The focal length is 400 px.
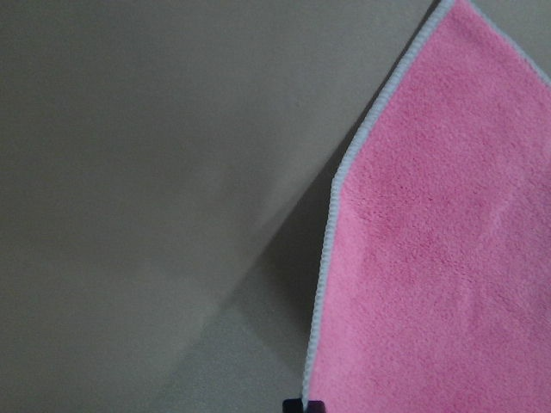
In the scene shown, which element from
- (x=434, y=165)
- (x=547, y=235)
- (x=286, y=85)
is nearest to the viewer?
(x=286, y=85)

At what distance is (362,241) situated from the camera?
220 mm

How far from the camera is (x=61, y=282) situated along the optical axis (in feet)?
0.62

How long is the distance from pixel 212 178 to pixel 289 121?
49 mm

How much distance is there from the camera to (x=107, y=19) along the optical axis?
0.17 m

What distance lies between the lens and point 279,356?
0.22 meters

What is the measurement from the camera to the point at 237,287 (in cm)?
21.0

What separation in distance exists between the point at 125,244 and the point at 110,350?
54 mm

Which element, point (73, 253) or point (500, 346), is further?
point (500, 346)

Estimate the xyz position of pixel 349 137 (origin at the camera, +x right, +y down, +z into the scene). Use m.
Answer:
(0.039, -0.038, 0.212)

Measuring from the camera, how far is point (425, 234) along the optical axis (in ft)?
0.76

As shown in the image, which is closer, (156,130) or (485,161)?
(156,130)

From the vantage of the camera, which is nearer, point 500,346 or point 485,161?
point 485,161

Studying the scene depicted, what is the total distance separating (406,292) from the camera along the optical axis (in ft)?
0.76

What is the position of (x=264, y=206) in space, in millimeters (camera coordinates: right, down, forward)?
(-6, -1, 207)

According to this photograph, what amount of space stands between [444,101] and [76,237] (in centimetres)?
20.4

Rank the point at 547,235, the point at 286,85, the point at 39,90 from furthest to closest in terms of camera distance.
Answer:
the point at 547,235 > the point at 286,85 > the point at 39,90

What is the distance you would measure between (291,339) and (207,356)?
47 millimetres

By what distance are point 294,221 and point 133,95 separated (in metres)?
0.10

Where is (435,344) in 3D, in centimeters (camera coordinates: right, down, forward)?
(9.4, 8.1, 23.6)

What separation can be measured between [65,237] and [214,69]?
105mm

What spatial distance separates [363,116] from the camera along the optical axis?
21.2 cm

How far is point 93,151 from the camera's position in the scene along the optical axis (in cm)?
18.2
